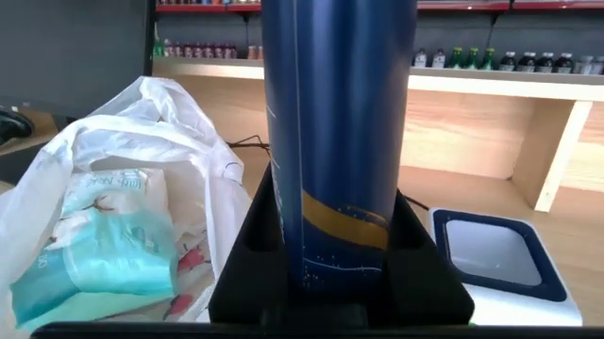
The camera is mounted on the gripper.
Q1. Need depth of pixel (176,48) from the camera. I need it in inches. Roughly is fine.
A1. About 74 inches.

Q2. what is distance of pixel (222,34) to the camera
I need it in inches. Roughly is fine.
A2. About 83 inches.

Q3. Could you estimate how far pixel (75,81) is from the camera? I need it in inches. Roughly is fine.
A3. About 18 inches.

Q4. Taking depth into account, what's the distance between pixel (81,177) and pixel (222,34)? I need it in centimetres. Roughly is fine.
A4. About 202 centimetres.

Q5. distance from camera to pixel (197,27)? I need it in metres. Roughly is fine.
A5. About 2.13 metres.

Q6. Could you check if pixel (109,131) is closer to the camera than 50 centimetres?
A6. Yes.

